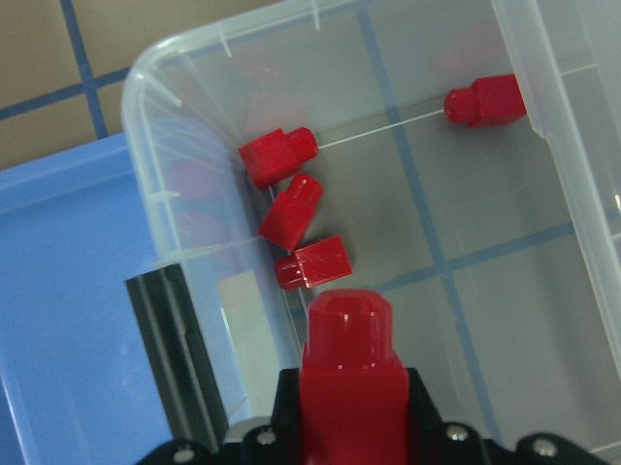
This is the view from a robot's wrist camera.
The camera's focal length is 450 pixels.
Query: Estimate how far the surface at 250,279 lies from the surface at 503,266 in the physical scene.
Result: The distance is about 209 millimetres.
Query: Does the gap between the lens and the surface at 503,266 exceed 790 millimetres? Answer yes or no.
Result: No
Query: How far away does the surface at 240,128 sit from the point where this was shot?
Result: The depth is 317 millimetres.
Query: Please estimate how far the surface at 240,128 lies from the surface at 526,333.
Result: ~278 millimetres
